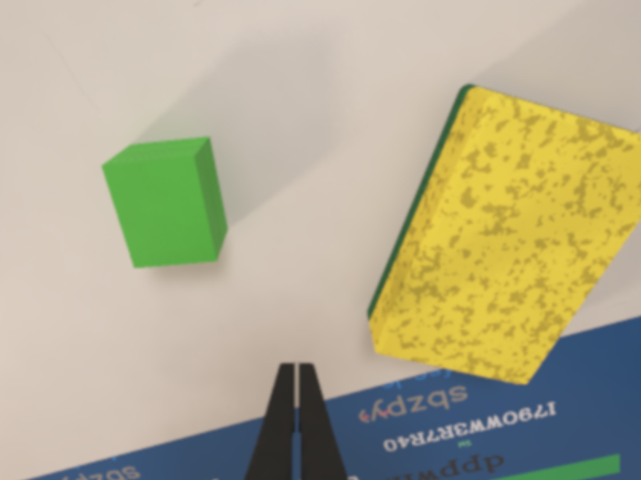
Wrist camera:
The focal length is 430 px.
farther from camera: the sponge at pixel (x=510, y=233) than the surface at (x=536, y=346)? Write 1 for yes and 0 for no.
0
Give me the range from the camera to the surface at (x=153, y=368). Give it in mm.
Roughly 185 mm.
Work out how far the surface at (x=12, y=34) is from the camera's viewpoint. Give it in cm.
12.3 cm or so.
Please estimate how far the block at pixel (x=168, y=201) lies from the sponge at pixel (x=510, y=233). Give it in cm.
It comes to 10.4 cm.
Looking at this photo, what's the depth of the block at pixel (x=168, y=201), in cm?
About 12.5 cm.
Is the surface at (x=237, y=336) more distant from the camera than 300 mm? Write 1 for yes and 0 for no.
0
